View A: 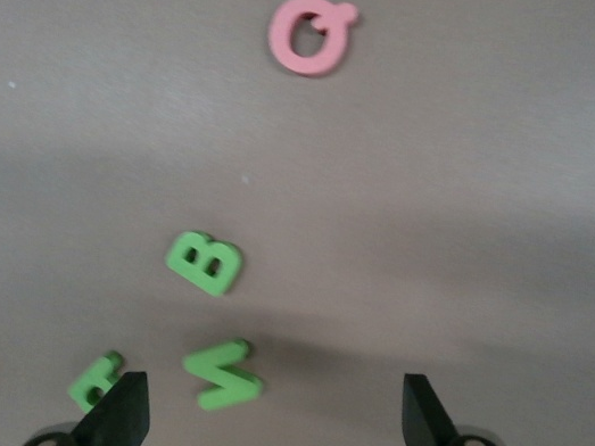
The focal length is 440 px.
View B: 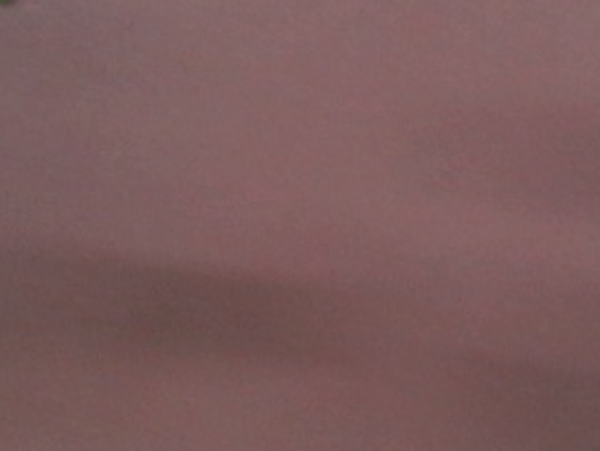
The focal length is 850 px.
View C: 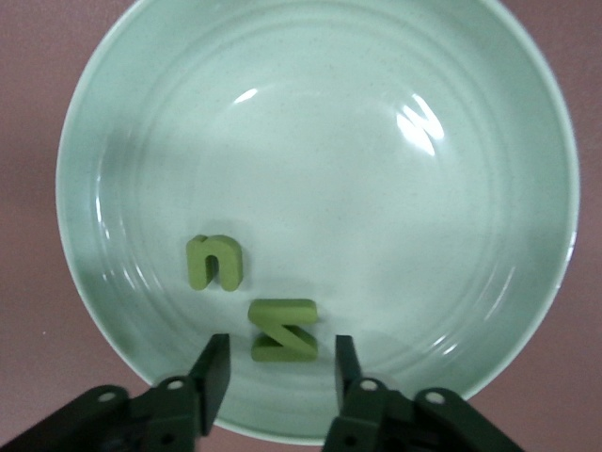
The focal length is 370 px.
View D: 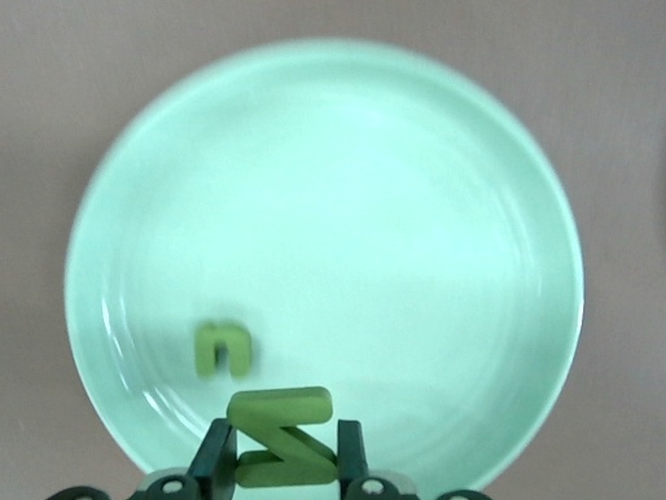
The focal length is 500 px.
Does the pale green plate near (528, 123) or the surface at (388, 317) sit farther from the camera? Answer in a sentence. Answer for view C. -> The surface at (388, 317) is the more distant one.
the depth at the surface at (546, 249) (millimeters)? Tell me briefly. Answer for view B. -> Roughly 257 mm.
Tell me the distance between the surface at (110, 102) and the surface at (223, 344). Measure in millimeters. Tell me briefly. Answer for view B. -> approx 84 mm
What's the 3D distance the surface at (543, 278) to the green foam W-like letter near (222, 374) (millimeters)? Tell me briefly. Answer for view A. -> Around 159 mm.
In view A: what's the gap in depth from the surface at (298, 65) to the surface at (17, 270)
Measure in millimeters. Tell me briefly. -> 37 mm.
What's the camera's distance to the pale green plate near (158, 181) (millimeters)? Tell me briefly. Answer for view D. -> Estimated at 192 mm.
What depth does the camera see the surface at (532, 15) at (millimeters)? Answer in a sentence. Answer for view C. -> It's 142 mm away.
